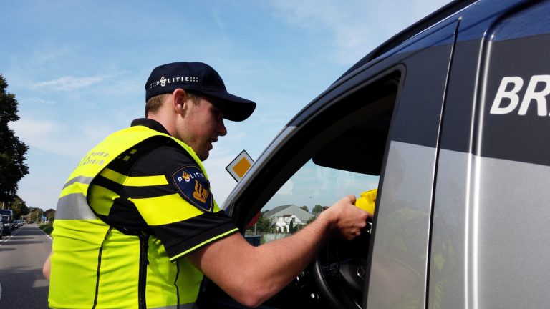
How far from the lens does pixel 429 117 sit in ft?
3.14

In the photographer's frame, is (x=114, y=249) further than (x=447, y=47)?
Yes

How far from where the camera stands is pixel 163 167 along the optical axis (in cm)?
128

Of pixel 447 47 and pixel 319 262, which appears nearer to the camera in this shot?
pixel 447 47

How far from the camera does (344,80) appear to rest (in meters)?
1.40

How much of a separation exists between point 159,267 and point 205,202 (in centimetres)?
28

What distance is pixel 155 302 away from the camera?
131 cm

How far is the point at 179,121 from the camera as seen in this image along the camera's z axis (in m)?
1.69

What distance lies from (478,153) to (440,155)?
9cm

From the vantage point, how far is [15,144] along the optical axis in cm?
3547

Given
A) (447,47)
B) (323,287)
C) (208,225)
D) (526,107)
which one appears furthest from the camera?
(323,287)

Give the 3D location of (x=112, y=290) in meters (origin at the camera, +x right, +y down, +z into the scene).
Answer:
(-0.52, 0.44, 1.30)

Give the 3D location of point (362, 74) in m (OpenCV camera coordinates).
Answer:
(0.28, -0.26, 1.32)

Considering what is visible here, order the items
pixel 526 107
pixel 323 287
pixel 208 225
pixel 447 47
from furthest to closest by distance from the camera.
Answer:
pixel 323 287, pixel 208 225, pixel 447 47, pixel 526 107

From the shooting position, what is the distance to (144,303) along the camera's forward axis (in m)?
1.30

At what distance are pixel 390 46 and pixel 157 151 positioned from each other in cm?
86

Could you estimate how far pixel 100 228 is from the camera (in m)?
1.32

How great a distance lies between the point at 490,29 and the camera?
903 mm

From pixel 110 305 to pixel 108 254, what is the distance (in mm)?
160

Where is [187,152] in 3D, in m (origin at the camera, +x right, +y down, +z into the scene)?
(-0.29, -0.01, 1.36)

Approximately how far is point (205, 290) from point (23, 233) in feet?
155

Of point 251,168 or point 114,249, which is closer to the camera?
point 114,249

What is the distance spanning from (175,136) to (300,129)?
54 cm
